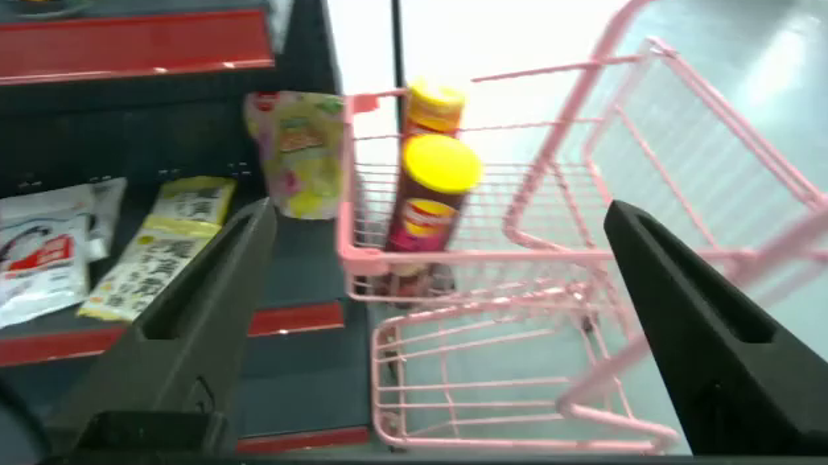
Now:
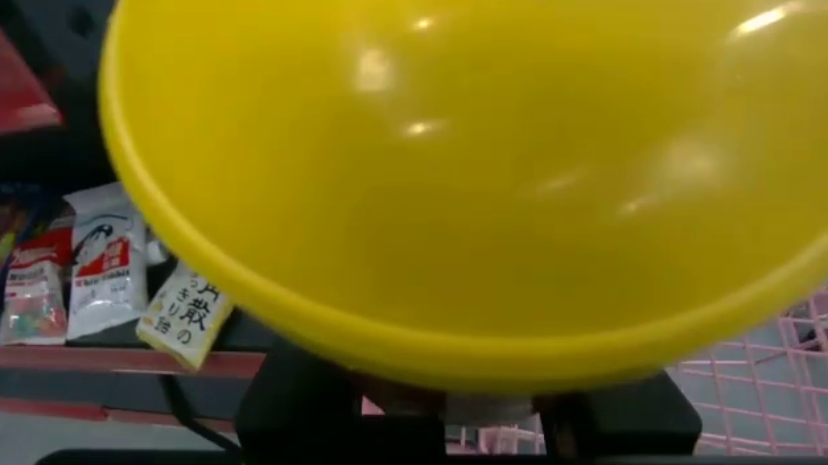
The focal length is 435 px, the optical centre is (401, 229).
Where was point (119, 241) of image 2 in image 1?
[60, 238]
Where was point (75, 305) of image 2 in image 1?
[2, 297]
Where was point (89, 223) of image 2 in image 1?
[19, 226]
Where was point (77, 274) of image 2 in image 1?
[6, 269]
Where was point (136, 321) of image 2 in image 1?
[79, 304]
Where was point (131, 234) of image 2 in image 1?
[74, 232]
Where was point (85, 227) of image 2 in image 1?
[14, 229]
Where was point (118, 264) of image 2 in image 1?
[59, 257]
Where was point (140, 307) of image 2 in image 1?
[83, 292]
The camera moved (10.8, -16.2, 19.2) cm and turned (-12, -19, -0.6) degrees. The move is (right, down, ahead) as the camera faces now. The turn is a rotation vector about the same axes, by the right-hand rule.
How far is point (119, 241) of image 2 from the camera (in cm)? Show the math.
Match in image 1: (60, 238)
Lens distortion: small
Corrected for the turn = (60, 238) rotated by (12, 19, 0.6) degrees = (248, 149)
Parallax in x = 248 - 119 = 129 px
Pixels from centre = 248 - 401 = -153 px
Depth = (focal length * move right - pixels from centre * move ahead) / parallax = (435 * 10.8 - (-153) * 19.2) / 129 = (4698 - (-2937.6)) / 129 = 7635.6 / 129 = 59.2 cm
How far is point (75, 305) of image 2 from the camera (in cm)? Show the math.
Match in image 1: (2, 297)
Lens distortion: small
Corrected for the turn = (2, 297) rotated by (12, 19, 0.6) degrees = (214, 198)
Parallax in x = 214 - 75 = 139 px
Pixels from centre = 214 - 401 = -187 px
Depth = (focal length * move right - pixels from centre * move ahead) / parallax = (435 * 10.8 - (-187) * 19.2) / 139 = (4698 - (-3590.4)) / 139 = 8288.4 / 139 = 59.6 cm
